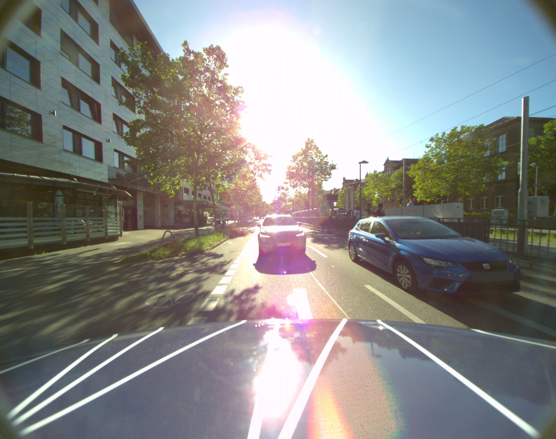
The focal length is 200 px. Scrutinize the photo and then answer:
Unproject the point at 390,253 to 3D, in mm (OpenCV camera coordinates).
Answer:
(2450, 690, 4299)

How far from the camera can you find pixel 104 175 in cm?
1547

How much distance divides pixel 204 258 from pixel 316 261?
4812 millimetres

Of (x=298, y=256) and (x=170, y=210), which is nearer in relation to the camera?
(x=298, y=256)

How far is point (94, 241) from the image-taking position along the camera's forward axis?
10.6 metres

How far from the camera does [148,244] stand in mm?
11647

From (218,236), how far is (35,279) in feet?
26.9

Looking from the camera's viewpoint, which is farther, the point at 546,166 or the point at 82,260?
the point at 546,166

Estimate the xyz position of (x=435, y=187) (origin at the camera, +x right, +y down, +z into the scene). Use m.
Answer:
(25.64, -5.63, 32.05)

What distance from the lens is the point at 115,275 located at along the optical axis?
5.77m

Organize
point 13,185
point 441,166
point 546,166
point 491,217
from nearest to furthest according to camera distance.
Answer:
point 13,185
point 491,217
point 546,166
point 441,166

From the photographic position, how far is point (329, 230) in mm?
17453

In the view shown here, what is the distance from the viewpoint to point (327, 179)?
29.4 m

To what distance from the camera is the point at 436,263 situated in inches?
139

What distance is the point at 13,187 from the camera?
9914 millimetres

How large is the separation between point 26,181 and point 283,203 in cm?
5481

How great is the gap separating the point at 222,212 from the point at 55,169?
4797cm

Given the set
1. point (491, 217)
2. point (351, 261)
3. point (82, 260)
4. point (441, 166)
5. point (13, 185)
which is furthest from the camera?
point (441, 166)

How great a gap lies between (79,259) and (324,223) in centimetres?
1707

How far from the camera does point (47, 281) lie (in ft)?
16.8

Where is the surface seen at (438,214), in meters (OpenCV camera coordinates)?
(5.56, -0.24, 6.79)

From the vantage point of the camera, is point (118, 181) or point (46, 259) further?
point (118, 181)

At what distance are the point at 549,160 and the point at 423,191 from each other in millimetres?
13830
